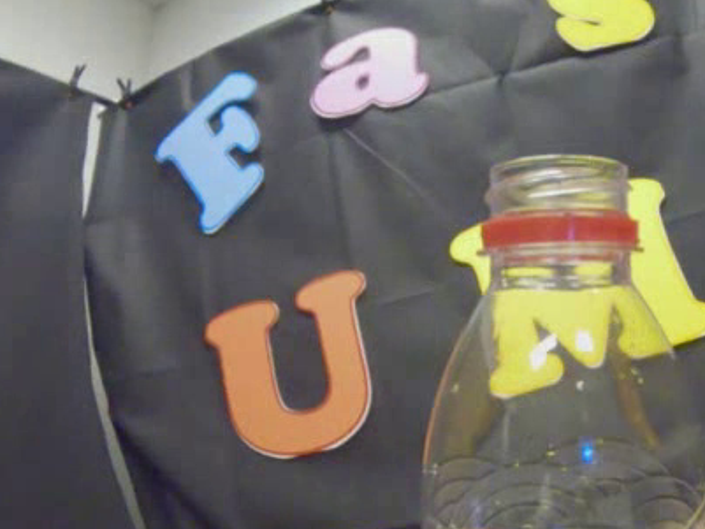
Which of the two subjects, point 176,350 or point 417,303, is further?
point 176,350

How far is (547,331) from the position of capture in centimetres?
9.7

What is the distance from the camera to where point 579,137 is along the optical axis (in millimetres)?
860

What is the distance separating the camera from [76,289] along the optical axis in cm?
111.4

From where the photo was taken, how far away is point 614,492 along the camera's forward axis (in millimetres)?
84

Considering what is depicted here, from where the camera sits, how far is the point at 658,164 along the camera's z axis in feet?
2.584

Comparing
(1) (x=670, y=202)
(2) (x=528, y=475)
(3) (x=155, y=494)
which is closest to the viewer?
(2) (x=528, y=475)

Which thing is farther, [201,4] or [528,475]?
[201,4]

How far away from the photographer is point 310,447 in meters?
0.870

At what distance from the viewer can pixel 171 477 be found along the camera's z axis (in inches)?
37.59

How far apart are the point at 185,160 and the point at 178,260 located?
10.26 inches

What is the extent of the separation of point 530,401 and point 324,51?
1.207 meters

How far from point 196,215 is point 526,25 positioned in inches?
29.70

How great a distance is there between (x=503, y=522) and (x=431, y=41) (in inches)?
43.99

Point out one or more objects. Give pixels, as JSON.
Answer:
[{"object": "clear bottle", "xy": [566, 503]}]

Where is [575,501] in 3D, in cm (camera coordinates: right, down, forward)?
(3.6, 4.7, 8.5)

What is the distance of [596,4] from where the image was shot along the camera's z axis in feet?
3.073

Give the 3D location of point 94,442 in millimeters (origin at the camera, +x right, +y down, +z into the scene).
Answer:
(-517, 341, 965)
